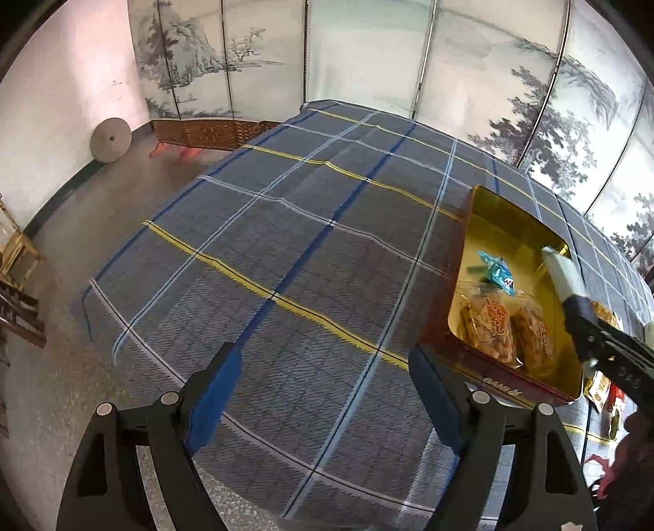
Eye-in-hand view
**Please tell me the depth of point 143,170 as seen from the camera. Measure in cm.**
Point 143,170 lies at roughly 152.4 cm from the camera.

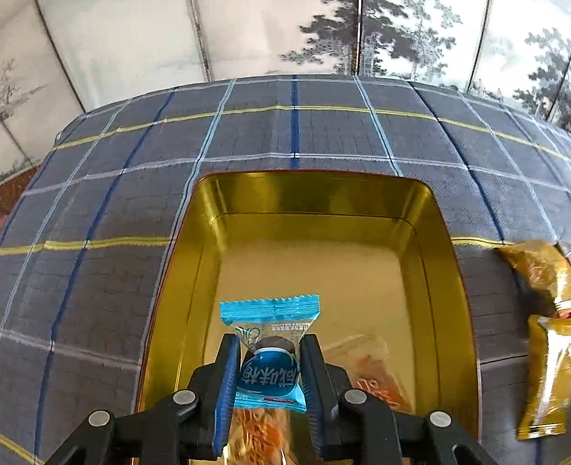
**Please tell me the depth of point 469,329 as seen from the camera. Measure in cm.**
Point 469,329 lies at roughly 12.9 cm from the camera.

